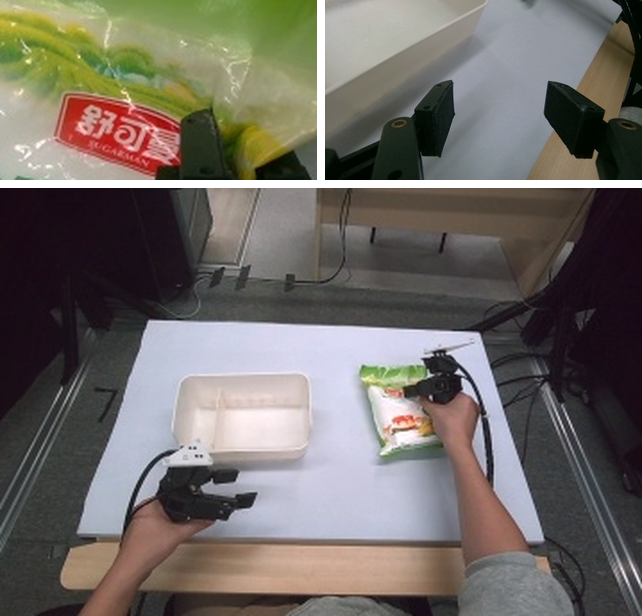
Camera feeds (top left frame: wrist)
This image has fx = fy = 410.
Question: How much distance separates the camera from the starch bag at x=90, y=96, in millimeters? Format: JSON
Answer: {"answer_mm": 132}

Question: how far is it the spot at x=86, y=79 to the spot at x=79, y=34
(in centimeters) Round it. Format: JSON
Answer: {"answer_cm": 2}

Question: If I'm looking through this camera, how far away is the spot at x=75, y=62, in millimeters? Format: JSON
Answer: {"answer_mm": 142}

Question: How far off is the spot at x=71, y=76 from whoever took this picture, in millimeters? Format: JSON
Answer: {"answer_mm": 140}

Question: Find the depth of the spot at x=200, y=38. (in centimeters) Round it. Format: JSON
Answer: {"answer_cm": 12}

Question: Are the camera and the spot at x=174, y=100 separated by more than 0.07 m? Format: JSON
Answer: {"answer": true}

